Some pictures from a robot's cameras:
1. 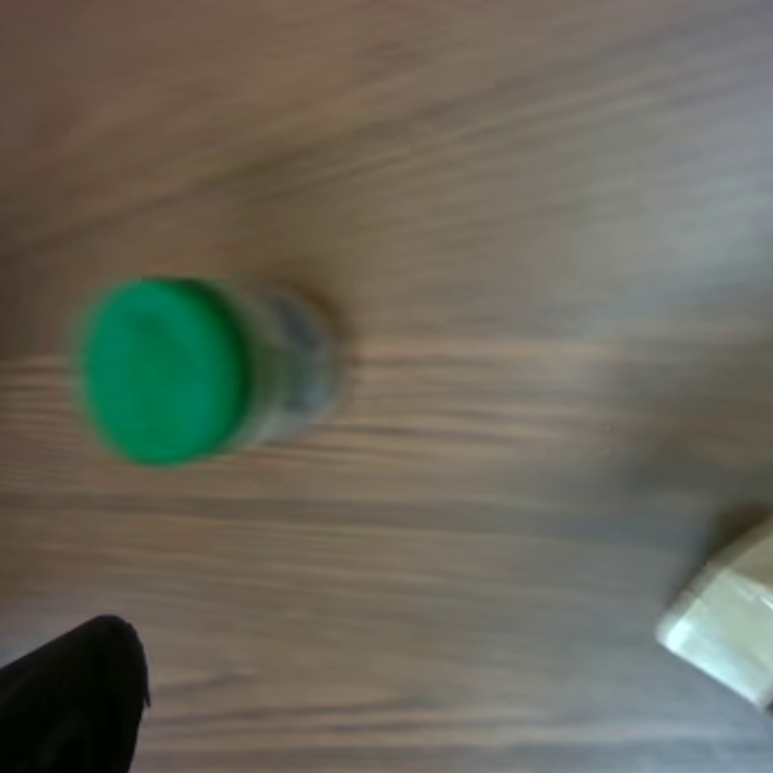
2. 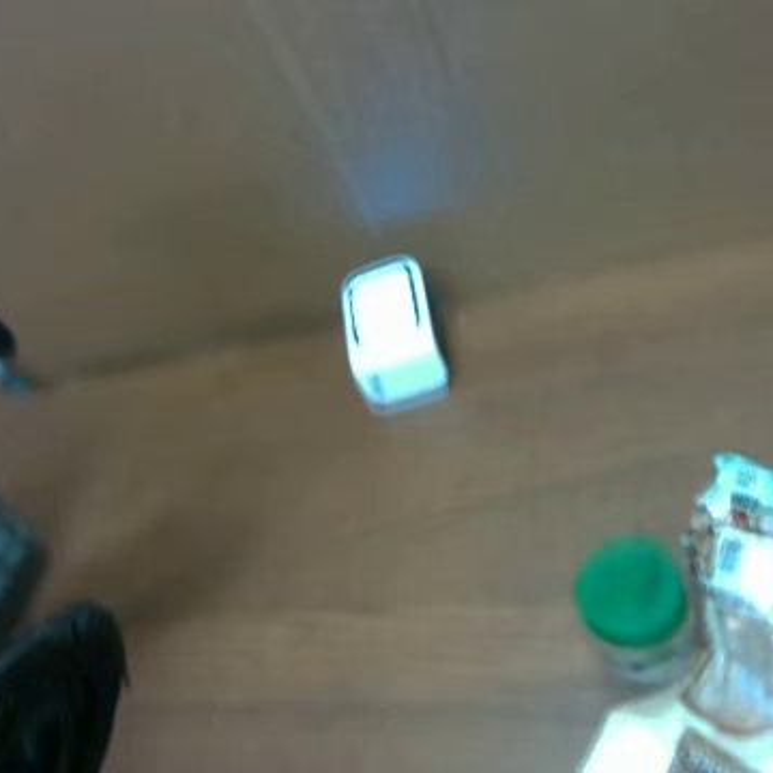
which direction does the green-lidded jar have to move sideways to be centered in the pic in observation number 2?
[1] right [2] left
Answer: [2] left
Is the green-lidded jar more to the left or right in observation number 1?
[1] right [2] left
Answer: [2] left
